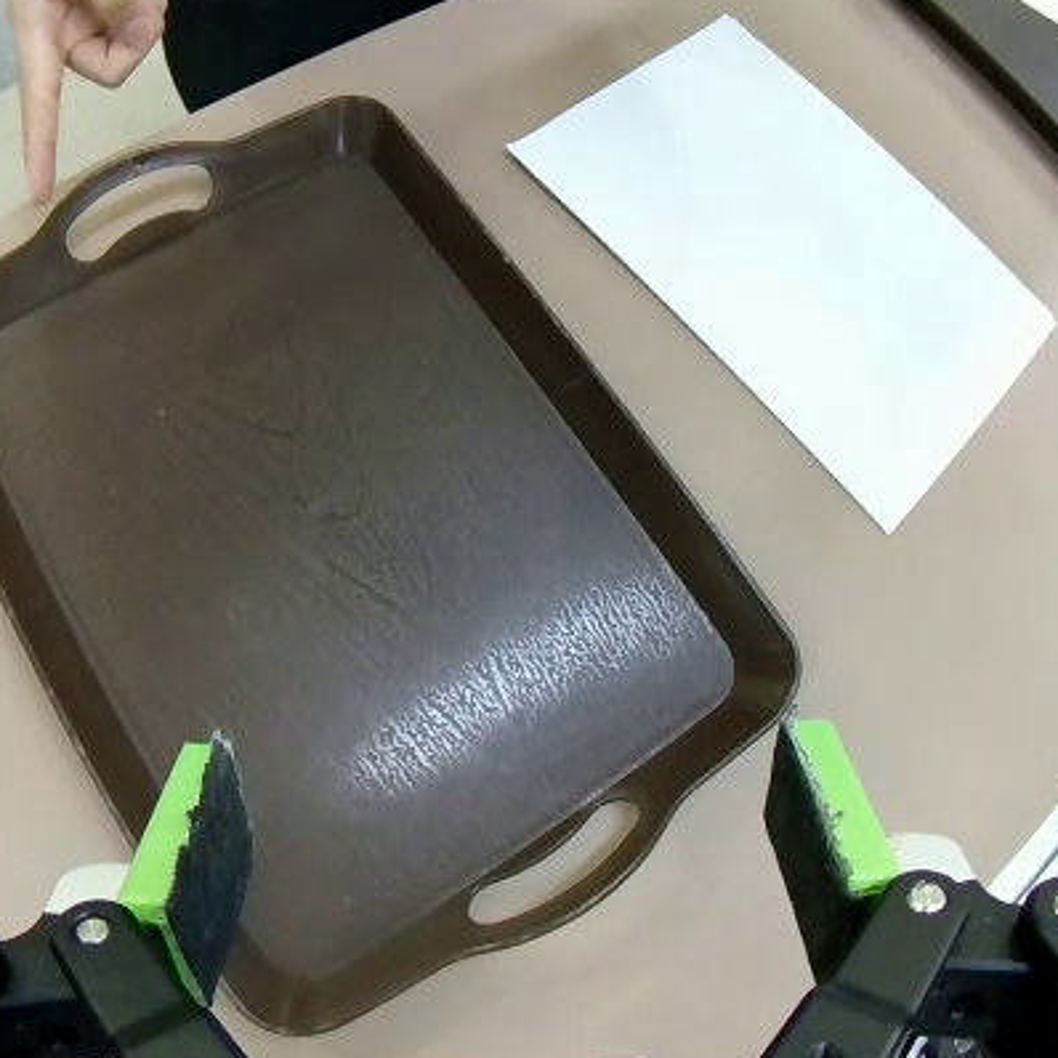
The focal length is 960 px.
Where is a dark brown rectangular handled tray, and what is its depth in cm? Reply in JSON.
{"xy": [307, 495], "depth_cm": 43.8}
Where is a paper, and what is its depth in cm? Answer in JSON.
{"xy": [833, 283], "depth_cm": 52.6}
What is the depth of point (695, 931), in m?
0.397
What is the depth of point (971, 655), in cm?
46.1
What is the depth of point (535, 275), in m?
0.499
